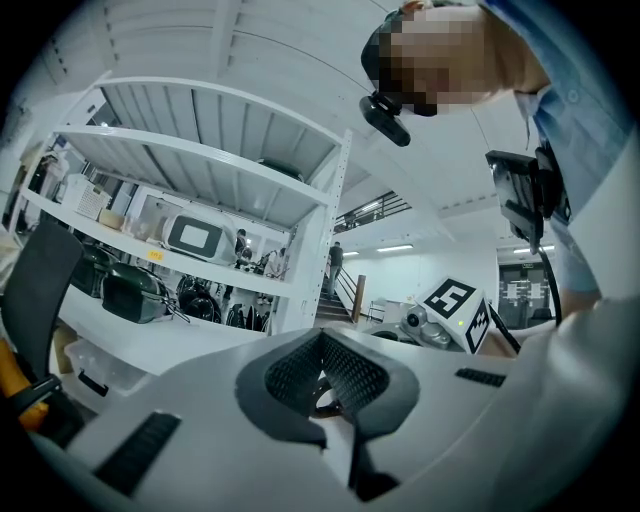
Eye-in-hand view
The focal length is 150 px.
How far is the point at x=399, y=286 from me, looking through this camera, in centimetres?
about 389.9 cm
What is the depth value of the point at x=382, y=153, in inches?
about 67.0 in
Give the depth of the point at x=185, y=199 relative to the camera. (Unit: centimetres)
about 84.1 cm
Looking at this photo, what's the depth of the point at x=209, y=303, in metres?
about 1.046 m
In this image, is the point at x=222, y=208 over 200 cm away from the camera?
no
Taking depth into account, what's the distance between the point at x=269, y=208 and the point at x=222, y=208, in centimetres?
about 38.9 cm
